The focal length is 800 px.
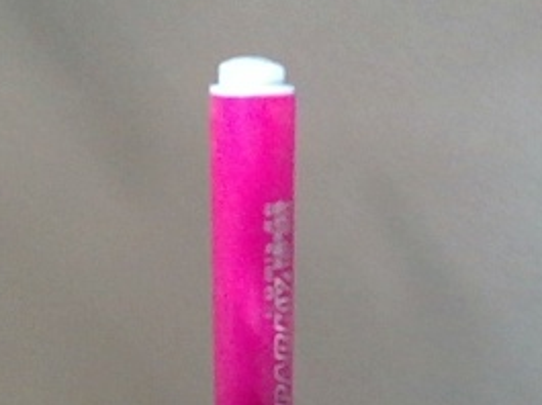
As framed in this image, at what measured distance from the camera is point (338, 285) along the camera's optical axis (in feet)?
1.151

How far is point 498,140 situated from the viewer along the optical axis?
0.326 m

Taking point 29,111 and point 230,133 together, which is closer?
point 230,133

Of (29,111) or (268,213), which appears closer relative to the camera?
(268,213)

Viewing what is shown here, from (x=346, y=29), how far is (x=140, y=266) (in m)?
0.138

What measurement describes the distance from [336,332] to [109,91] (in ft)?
0.475

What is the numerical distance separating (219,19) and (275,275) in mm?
212

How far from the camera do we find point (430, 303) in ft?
1.145

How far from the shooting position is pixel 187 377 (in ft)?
1.218

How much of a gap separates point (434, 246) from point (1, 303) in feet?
0.656

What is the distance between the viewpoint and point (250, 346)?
133 millimetres

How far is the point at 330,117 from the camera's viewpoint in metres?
0.331

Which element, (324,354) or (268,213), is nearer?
(268,213)

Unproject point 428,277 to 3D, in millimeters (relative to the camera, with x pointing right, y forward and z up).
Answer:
(69, 346, -33)

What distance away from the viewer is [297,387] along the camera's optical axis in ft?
1.205

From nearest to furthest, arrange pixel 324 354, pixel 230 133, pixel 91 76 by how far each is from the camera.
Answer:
pixel 230 133, pixel 91 76, pixel 324 354

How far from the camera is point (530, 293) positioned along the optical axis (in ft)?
1.125

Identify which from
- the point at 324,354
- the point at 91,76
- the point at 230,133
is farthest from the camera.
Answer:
the point at 324,354

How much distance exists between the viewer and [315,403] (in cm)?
36.8

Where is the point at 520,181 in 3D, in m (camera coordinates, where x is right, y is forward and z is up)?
(0.105, 0.330, 0.009)

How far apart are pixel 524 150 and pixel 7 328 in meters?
0.247

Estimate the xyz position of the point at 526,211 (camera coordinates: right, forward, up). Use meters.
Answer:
(0.109, 0.333, -0.004)

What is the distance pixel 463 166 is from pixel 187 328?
143 mm
